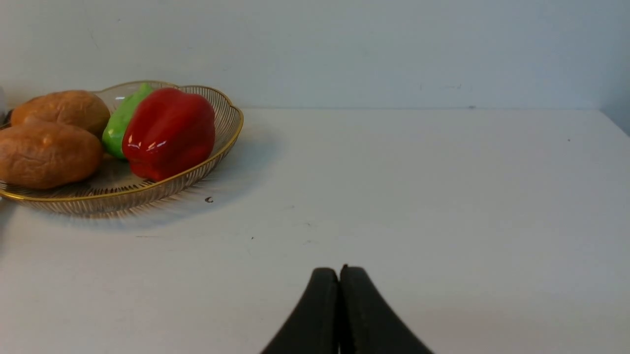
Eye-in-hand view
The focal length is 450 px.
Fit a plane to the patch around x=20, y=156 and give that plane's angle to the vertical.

about 34 degrees

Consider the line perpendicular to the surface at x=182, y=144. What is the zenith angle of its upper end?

about 90 degrees

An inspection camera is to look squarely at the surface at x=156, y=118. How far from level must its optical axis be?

about 68 degrees

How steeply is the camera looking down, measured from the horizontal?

about 32 degrees

